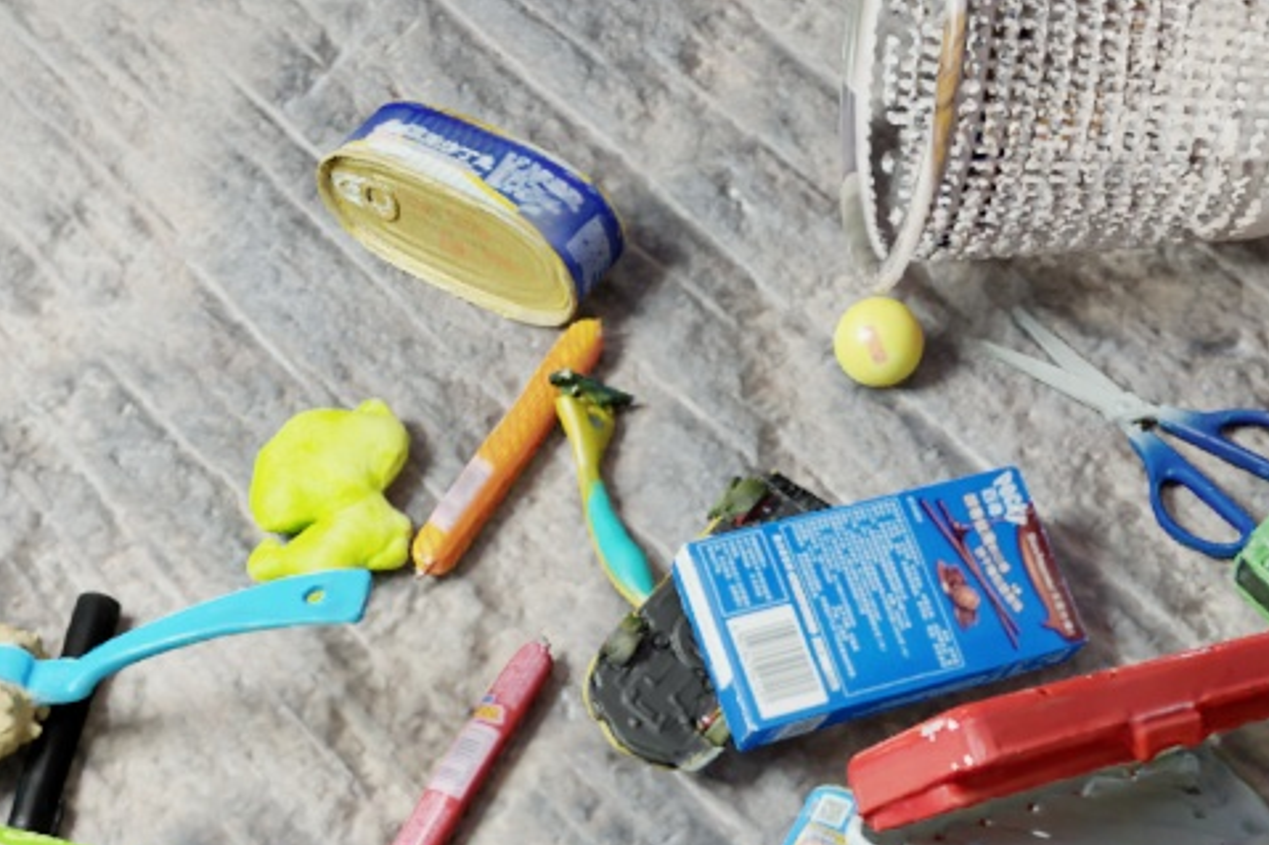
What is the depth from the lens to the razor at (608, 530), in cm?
107.0
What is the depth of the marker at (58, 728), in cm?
102.5
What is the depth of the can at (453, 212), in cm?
114.5
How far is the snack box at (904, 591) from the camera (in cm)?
99.9
